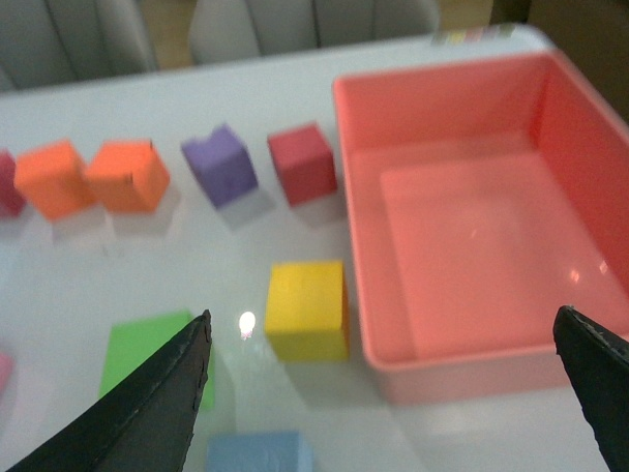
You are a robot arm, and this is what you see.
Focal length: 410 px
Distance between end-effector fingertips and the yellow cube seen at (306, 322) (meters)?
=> Around 0.23 m to the yellow cube seen at (306, 322).
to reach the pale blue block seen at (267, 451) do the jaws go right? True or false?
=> false
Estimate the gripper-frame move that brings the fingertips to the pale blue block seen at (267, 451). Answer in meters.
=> Measured from the fingertips in gripper coordinates, the pale blue block seen at (267, 451) lies 0.05 m left, 0.20 m down and 0.09 m forward.
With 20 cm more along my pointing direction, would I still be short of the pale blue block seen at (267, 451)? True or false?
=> false
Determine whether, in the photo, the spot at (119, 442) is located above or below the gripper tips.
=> In the photo, the spot at (119, 442) is below the gripper tips.
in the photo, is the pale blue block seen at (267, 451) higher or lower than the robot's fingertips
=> The pale blue block seen at (267, 451) is lower in the photo.
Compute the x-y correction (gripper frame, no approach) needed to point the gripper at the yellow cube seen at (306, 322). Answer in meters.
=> The sideways and vertical offset from the gripper's axis to the yellow cube seen at (306, 322) is 0.03 m left and 0.16 m down.
